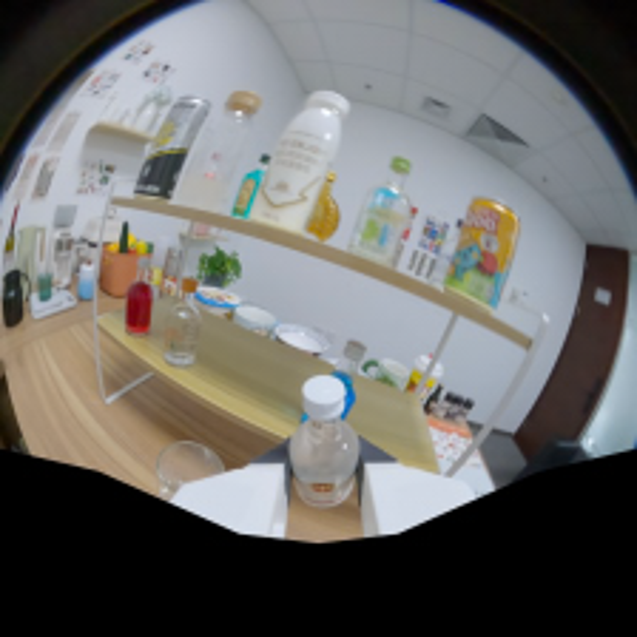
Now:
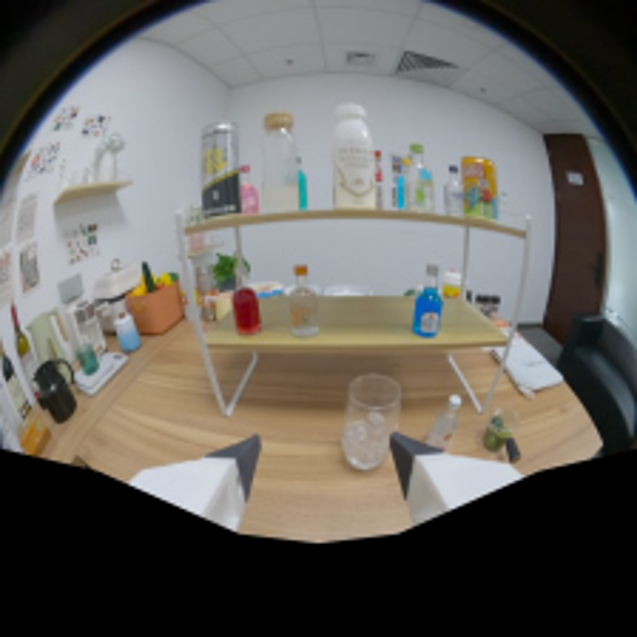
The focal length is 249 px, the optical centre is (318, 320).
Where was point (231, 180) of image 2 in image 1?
[168, 159]
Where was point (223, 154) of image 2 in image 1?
[173, 129]
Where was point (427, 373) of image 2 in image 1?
hidden
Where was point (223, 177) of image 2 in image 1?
[158, 153]
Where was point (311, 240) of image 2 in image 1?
[315, 272]
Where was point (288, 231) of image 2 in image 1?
[297, 254]
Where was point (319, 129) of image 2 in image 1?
[368, 166]
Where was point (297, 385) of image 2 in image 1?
[185, 410]
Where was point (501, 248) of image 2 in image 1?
[501, 349]
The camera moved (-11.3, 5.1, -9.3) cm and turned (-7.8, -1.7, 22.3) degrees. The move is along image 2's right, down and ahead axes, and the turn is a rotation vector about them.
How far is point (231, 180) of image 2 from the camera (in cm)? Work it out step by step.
Match in image 1: (168, 159)
Lens distortion: too large to triangulate
Estimated depth ≈ 27.1 cm
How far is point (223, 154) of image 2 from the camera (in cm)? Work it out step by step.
Match in image 1: (173, 129)
Lens distortion: too large to triangulate
Estimated depth ≈ 24.9 cm
